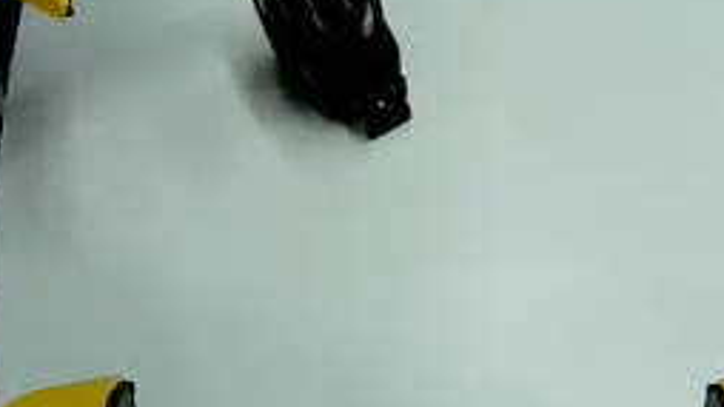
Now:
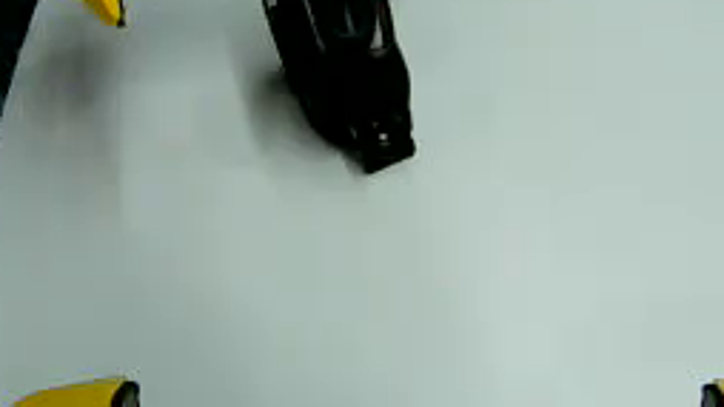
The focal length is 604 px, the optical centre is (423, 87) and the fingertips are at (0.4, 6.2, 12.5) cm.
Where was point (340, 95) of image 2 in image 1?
[339, 68]
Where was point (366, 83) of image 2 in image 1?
[358, 60]
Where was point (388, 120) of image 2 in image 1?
[384, 89]
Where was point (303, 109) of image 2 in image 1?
[297, 92]
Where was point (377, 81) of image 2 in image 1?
[370, 56]
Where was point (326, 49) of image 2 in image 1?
[325, 28]
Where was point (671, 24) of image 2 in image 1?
out of view
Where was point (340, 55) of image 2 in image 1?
[335, 34]
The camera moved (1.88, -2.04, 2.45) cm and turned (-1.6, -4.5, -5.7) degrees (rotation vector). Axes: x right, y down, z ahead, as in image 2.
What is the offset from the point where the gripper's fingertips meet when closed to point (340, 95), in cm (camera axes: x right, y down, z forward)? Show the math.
Same point in image 1: (339, 68)
Lens distortion: small
With the camera's turn undone = (339, 68) rotated by (1.6, 4.5, 5.7) degrees = (390, 45)
Shift in x = 390 - 340 = 50 px
Pixels from centre = 390 - 423 = -33 px
Depth = (focal length * move right - pixels from centre * move ahead) / shift = (604 * 1.88 - (-33) * 2.45) / 50 = (1135.52 - (-80.85)) / 50 = 1216.37 / 50 = 24.3 cm
Right of the camera = (x - centre x) * depth / focal length = (340 - 423) * 24.3 / 604 = -3.3 cm
Down from the camera = (y - centre y) * depth / focal length = (95 - 87) * 24.3 / 604 = 0.3 cm
Offset = (right, down, depth) - fingertips = (-3.3, 0.3, 24.3) - (0.4, 6.2, 12.5) = (-3.7, -5.9, 11.8) cm
Between the fingers? no
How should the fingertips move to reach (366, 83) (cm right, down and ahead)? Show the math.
Same point in image 1: (358, 60)
Lens distortion: small
With the camera's turn undone = (358, 60) rotated by (1.6, 4.5, 5.7) degrees = (409, 39)
Shift in y = 39 - 83 = -44 px
Pixels from centre = 39 - 87 = -48 px
Depth = (focal length * move down - pixels from centre * move ahead) / shift = (604 * (-2.04) - (-48) * 2.45) / (-44) = (-1232.16 - (-117.6)) / (-44) = -1114.56 / (-44) = 25.3 cm
Right of the camera = (x - centre x) * depth / focal length = (366 - 423) * 25.3 / 604 = -2.4 cm
Down from the camera = (y - centre y) * depth / focal length = (83 - 87) * 25.3 / 604 = -0.2 cm
Offset = (right, down, depth) - fingertips = (-2.4, -0.2, 25.3) - (0.4, 6.2, 12.5) = (-2.8, -6.4, 12.8) cm
Between the fingers? no
